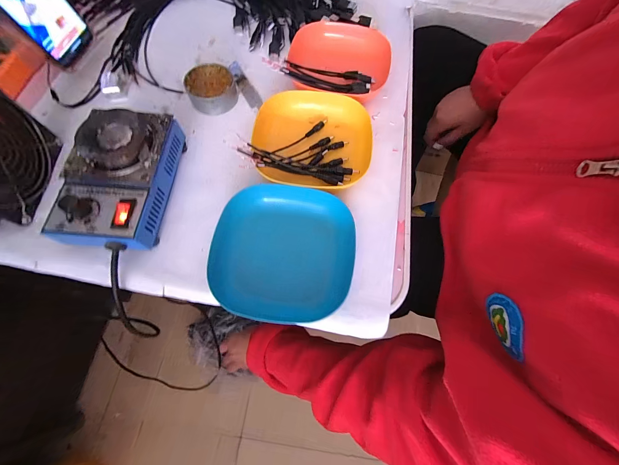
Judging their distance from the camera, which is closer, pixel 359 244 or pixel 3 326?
pixel 359 244

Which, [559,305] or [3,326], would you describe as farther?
[3,326]

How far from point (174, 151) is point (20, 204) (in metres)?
0.165

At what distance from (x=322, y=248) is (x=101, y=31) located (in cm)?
47.5

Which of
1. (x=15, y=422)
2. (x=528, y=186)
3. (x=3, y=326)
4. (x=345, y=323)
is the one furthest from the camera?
(x=3, y=326)

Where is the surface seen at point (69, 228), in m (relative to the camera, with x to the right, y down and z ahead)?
(-0.229, -0.004, 0.249)

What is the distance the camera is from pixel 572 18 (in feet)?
1.039

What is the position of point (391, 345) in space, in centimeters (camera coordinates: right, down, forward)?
(10.8, 15.0, 34.6)

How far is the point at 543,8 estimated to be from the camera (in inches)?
27.65

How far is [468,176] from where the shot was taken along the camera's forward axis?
304mm

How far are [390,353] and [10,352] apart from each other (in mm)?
829

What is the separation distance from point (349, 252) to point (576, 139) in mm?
188

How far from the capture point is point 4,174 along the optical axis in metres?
0.265

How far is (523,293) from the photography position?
19.3 cm

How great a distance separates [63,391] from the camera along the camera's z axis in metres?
0.622

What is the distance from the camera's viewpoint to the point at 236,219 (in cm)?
27.4

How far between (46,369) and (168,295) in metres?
0.647

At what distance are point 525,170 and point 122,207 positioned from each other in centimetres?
36.2

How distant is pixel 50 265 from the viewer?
0.906 feet

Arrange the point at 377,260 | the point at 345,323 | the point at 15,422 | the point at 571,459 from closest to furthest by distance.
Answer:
the point at 571,459, the point at 345,323, the point at 377,260, the point at 15,422

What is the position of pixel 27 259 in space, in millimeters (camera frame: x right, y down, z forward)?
(-297, 28, 276)

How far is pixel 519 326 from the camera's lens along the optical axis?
19.0 centimetres

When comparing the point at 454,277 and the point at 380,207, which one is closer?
the point at 454,277
